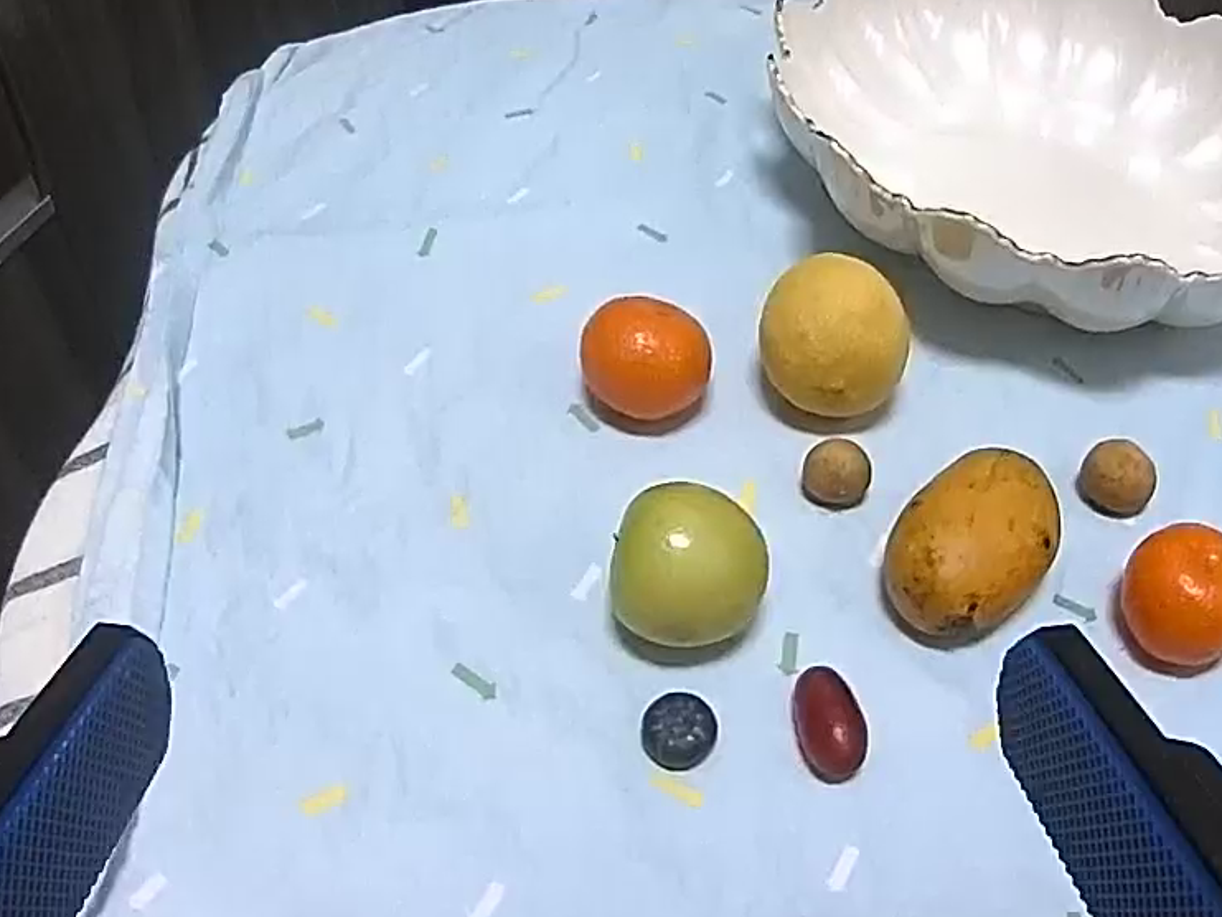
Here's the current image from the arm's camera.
1. Pushing the dark red date leftward: does that bring it nearer the image centre?
Yes
2. If the goal is to get the dark red date nearer the photo's vertical midline, should I tap its left or right side?
Right
